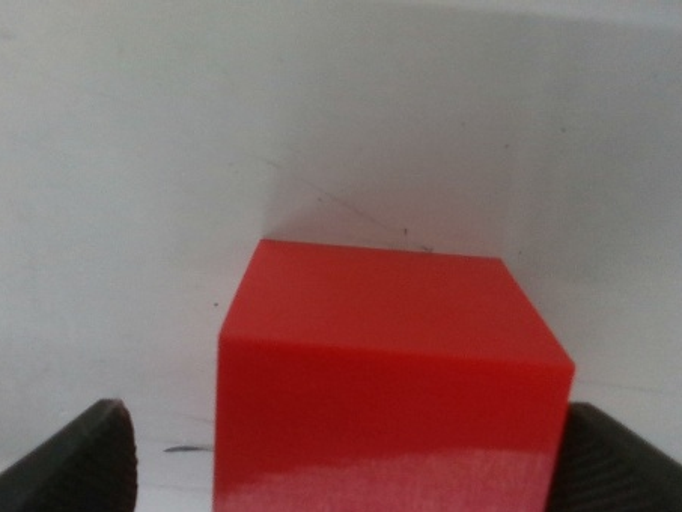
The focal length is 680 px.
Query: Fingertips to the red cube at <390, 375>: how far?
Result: 2.4 centimeters
